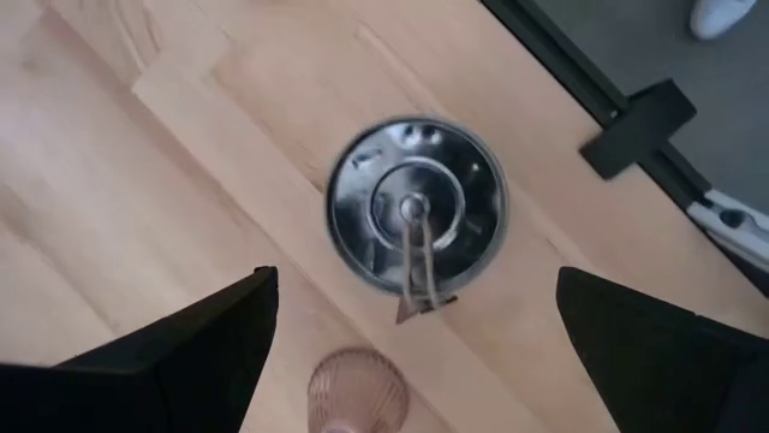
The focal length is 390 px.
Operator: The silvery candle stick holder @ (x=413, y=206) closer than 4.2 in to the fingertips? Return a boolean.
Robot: True
